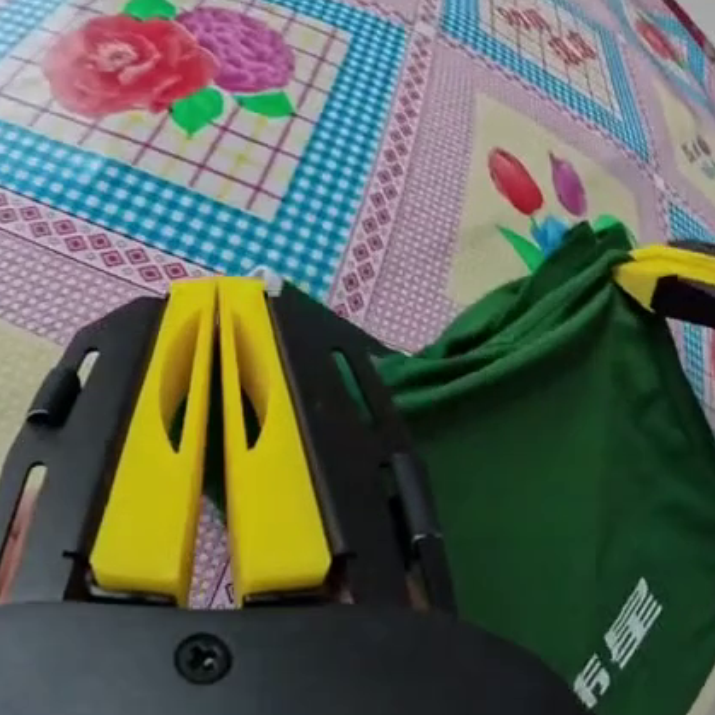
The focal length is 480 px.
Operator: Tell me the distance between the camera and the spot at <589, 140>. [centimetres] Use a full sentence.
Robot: From the viewpoint of this photo, the spot at <589, 140> is 34.8cm away.
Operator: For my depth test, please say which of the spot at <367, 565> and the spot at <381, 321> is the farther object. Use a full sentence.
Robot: Of the pair the spot at <367, 565> and the spot at <381, 321>, the one farther out is the spot at <381, 321>.
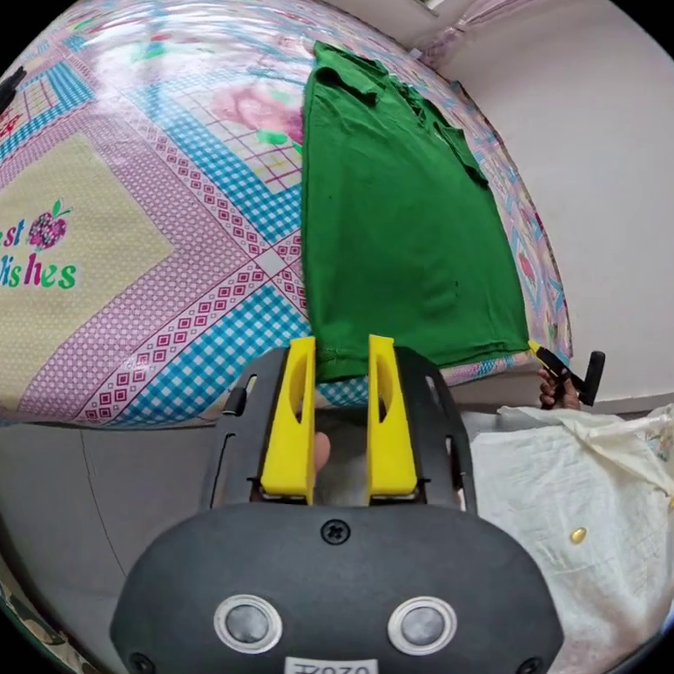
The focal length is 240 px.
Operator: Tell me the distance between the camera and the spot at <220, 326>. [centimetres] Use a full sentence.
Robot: From the viewpoint of this photo, the spot at <220, 326> is 14.7cm away.
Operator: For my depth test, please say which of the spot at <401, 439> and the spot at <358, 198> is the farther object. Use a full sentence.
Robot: Of the pair the spot at <401, 439> and the spot at <358, 198>, the one farther out is the spot at <358, 198>.
